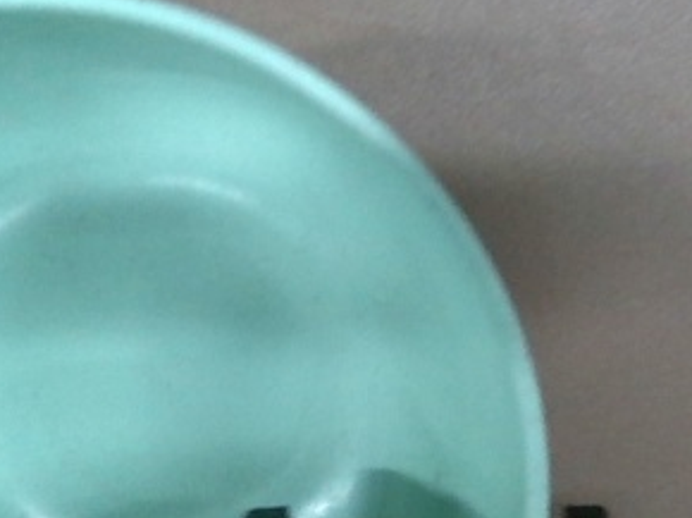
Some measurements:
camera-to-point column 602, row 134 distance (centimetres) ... 15.6
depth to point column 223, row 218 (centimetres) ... 16.7
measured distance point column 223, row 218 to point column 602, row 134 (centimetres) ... 6.8
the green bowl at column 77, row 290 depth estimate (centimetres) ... 17.3
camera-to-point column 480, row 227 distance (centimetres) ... 16.3
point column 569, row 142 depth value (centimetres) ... 15.7
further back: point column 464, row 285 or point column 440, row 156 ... point column 440, row 156
